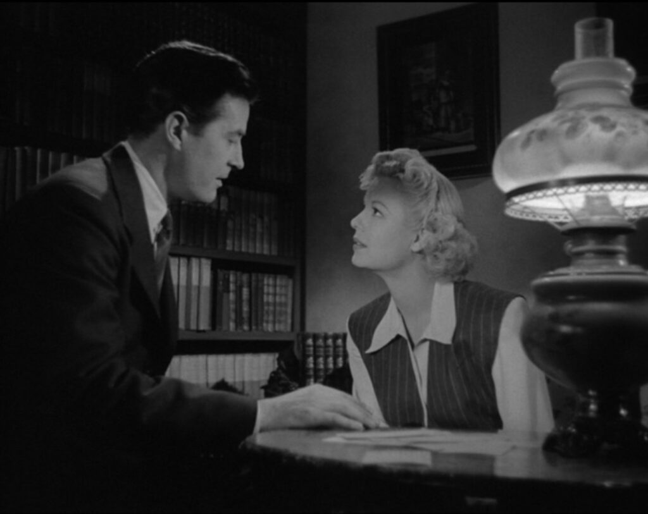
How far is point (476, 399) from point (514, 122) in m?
1.60

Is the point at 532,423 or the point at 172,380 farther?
the point at 532,423

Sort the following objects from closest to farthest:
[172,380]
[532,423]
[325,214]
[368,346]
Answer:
[172,380] → [532,423] → [368,346] → [325,214]

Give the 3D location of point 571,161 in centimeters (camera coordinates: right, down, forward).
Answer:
(37, -14, 109)

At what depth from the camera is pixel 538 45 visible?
2.91 metres

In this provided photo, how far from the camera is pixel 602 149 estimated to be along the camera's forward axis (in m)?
1.07

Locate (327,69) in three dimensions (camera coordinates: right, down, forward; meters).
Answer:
(0.02, -0.90, 3.49)

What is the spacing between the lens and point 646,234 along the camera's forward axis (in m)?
2.60

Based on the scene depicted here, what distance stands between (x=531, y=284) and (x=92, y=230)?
0.71 metres

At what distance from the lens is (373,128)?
3.31m

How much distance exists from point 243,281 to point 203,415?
1905 mm

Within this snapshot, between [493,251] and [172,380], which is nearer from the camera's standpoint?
[172,380]

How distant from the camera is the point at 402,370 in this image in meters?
1.75

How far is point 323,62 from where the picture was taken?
11.5ft

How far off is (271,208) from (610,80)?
216 centimetres

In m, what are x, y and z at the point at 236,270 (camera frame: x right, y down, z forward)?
(-0.38, 0.06, 3.17)

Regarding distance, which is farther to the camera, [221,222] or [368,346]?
[221,222]

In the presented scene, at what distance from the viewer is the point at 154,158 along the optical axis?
1495mm

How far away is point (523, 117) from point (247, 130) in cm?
116

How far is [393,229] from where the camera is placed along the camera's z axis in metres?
1.80

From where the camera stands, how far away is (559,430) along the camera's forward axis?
1108 millimetres

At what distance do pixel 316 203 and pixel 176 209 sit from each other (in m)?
0.83

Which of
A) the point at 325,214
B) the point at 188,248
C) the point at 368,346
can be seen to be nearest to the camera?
the point at 368,346
